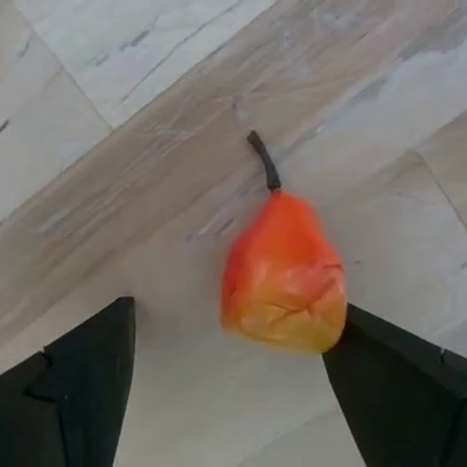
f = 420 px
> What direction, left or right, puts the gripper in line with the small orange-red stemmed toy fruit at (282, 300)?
right
